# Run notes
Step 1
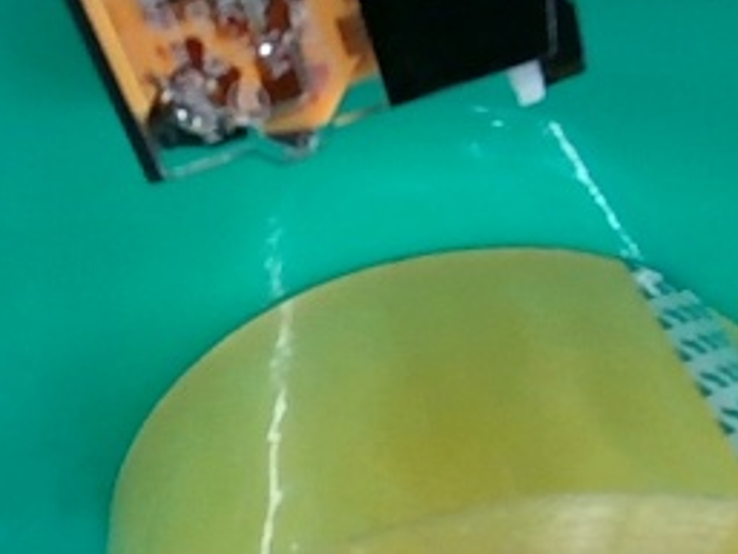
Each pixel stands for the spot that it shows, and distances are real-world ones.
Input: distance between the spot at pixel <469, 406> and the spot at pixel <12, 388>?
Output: 6.6 cm
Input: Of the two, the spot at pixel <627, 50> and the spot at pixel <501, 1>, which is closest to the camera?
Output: the spot at pixel <501, 1>
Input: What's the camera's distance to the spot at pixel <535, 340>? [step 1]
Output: 13.7 cm
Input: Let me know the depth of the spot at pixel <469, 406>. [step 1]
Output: 12.8 cm
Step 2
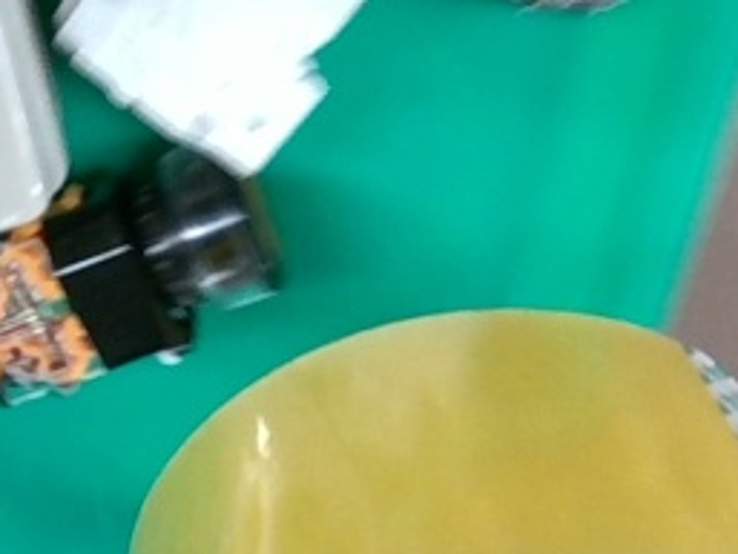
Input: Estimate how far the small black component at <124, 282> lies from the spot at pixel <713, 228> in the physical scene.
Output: 14.3 cm
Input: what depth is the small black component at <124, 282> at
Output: 22.0 cm
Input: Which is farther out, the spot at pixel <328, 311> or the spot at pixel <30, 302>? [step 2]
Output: the spot at pixel <328, 311>
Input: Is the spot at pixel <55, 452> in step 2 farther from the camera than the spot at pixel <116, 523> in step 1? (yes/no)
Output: yes
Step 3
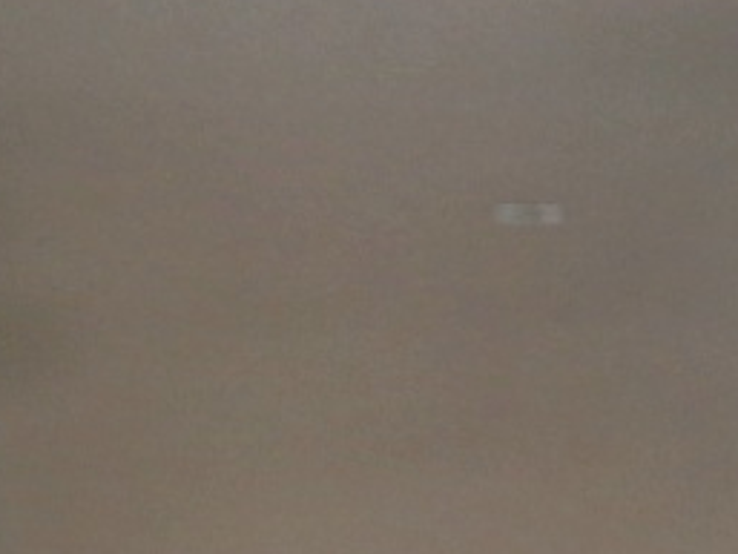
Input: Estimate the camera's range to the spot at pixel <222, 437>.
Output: 49.9 cm
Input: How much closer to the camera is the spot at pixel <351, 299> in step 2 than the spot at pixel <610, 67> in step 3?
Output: 24.6 cm
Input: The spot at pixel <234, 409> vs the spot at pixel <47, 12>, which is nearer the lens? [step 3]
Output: the spot at pixel <47, 12>
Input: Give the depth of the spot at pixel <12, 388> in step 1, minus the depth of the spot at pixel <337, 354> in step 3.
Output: -35.5 cm
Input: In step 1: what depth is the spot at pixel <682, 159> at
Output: 14.8 cm
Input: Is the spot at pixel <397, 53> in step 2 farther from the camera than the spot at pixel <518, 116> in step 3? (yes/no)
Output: no
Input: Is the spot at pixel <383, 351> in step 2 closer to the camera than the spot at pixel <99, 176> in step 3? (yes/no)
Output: yes
